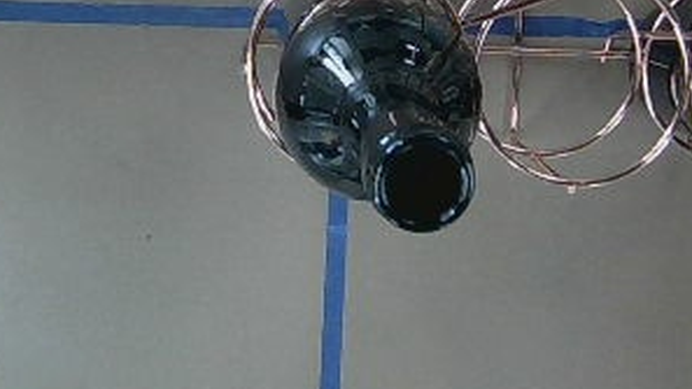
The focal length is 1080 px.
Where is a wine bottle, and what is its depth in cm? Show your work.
Location: (378, 75)
Edges: (275, 99), (477, 115)
Span in the image = sqrt((477 - 275)**2 + (115 - 99)**2) = 203 px
Real span ~ 6.9 cm
Depth = focal length * real span / span in the image = 1080 * 6.9 / 203 = 36.7 cm
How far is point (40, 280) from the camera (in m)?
0.533
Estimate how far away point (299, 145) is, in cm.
36.8
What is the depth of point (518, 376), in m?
0.546
